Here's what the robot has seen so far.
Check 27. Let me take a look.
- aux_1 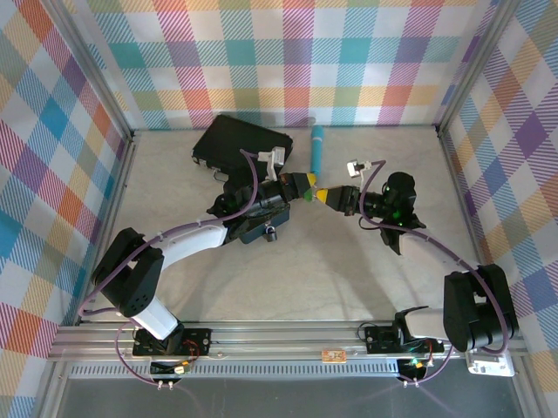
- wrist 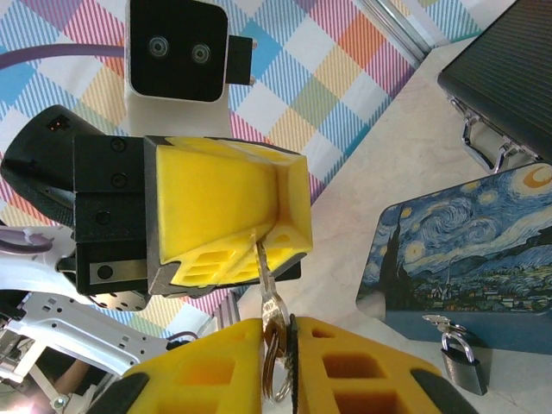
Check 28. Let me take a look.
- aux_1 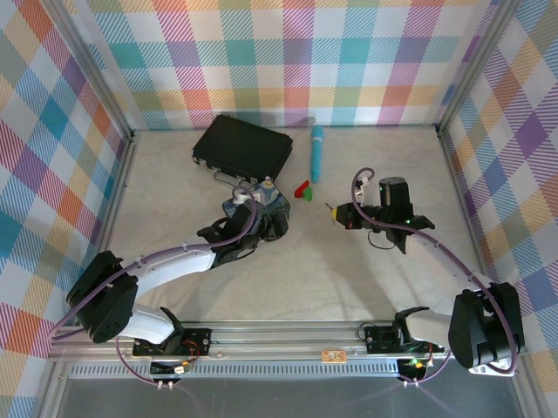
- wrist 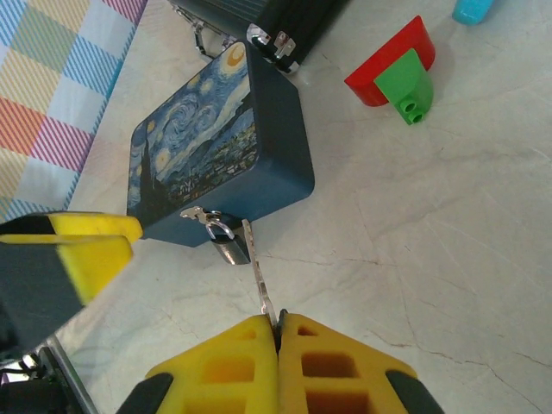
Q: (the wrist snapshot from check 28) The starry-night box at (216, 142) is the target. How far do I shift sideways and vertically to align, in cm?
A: Move 5 cm left and 0 cm up.
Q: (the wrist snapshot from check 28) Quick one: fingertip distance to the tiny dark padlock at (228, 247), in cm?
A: About 21 cm straight-line.
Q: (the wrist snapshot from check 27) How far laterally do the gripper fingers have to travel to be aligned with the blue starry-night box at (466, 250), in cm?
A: My estimate is 15 cm right.
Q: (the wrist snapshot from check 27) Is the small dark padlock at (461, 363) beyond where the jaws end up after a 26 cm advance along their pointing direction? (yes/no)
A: No
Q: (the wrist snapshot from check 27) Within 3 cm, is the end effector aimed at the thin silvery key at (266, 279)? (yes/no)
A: Yes
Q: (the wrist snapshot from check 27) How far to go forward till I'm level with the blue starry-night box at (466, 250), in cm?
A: Roughly 16 cm ahead of the tips.
